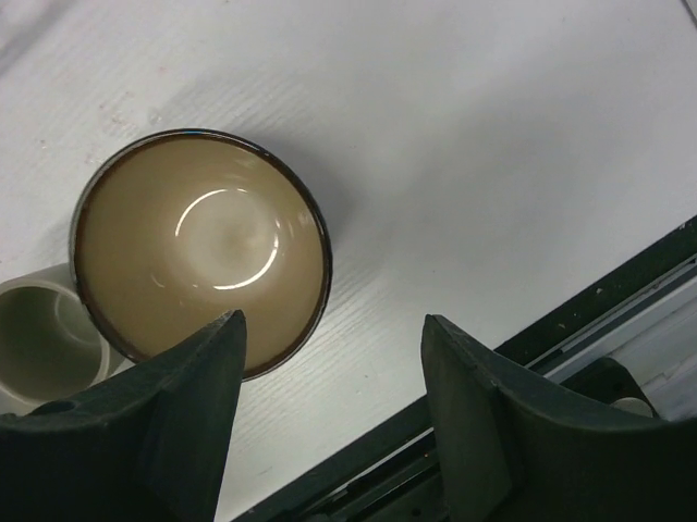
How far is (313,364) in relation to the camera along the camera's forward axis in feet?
0.903

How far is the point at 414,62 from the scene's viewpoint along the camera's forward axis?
235 millimetres

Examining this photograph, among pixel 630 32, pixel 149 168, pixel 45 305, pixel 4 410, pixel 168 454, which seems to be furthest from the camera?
pixel 4 410

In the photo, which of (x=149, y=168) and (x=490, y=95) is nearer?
(x=149, y=168)

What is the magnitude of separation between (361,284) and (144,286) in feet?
0.367

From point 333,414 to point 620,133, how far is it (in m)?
0.220

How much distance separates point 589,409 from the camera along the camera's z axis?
73 mm

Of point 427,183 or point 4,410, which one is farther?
point 4,410

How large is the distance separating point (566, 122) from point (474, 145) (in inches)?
1.89

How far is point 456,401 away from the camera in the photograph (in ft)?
0.342

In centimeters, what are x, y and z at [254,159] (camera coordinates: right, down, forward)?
(-4.0, -4.3, 19.8)

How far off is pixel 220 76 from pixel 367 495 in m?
0.260

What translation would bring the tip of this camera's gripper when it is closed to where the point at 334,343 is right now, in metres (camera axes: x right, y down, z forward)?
(-0.003, 0.029, 0.122)

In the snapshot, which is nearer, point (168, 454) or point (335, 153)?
point (168, 454)

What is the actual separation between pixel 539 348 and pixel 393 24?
0.194 m

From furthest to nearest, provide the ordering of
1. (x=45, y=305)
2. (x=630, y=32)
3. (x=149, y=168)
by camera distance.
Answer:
(x=45, y=305) > (x=630, y=32) > (x=149, y=168)

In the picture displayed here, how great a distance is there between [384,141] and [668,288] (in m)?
0.179

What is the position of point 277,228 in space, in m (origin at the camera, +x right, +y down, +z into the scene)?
(-0.039, -0.017, 0.255)

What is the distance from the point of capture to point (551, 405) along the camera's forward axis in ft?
0.248

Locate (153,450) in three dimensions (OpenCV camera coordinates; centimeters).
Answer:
(-3.1, 3.0, 7.4)

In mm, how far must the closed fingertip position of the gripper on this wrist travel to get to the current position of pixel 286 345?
69

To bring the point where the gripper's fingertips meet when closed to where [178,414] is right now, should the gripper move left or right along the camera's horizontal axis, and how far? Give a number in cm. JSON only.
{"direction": "left", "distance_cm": 2.6}

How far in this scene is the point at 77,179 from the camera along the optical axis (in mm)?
251

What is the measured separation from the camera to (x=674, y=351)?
0.894 feet

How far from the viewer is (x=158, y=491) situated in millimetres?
76

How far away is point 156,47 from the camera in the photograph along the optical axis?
23.5 cm

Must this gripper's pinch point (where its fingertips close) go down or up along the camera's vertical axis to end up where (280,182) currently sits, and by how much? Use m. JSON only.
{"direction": "up", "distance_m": 0.053}
